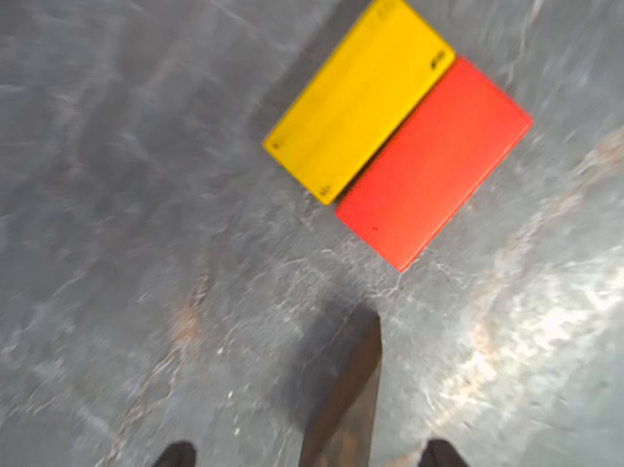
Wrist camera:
Prompt: Which is the more distant of the spot at (117, 1) and the spot at (295, 421)?
Response: spot at (295, 421)

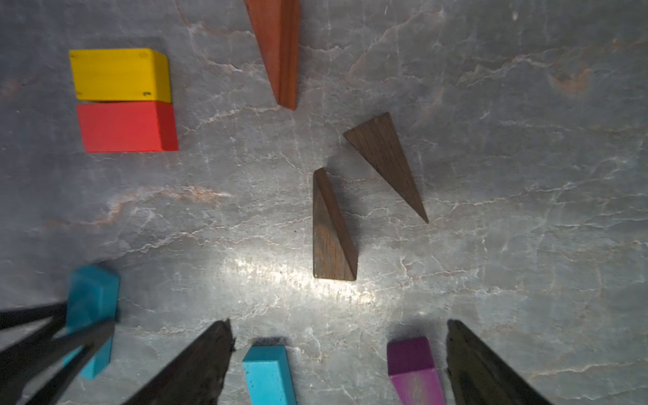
Prompt: Which is the more distant of the spot at (105, 75) and the spot at (546, 13)?
Response: spot at (105, 75)

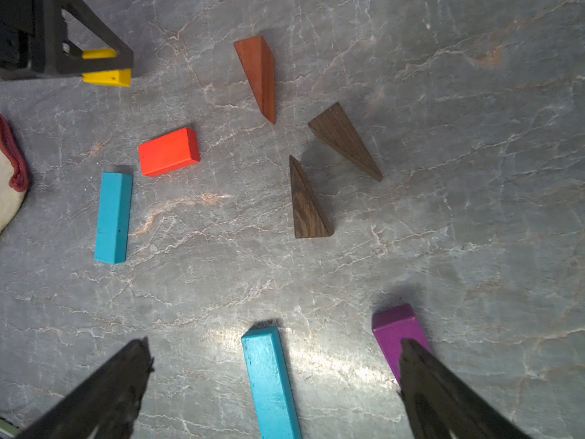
Prompt: Which is the more distant of the spot at (484, 186) and the spot at (225, 356)?
Response: spot at (225, 356)

